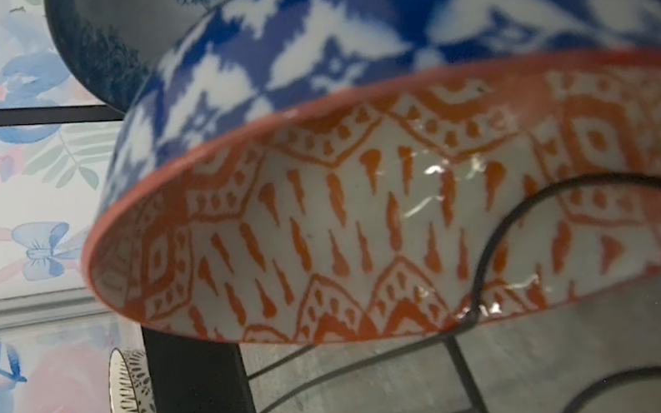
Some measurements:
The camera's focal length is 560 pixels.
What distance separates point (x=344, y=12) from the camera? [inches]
2.9 in.
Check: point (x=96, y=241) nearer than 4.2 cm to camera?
No.
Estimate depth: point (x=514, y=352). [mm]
186 mm.
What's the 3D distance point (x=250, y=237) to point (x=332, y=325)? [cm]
3.2 cm.
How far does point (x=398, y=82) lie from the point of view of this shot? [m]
0.069 m.
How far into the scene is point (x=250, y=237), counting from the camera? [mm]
160 mm.
